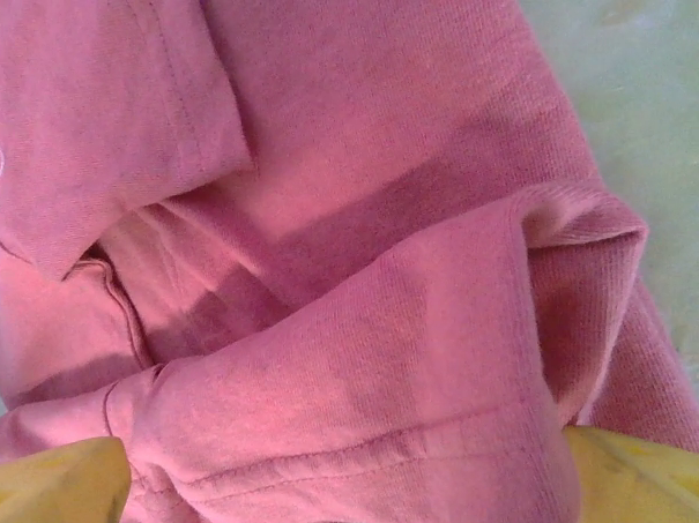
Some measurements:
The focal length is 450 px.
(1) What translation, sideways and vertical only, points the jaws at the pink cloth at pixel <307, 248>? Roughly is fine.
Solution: Left by 1 centimeter, up by 3 centimeters
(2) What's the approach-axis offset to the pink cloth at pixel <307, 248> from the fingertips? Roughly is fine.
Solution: 5 centimeters
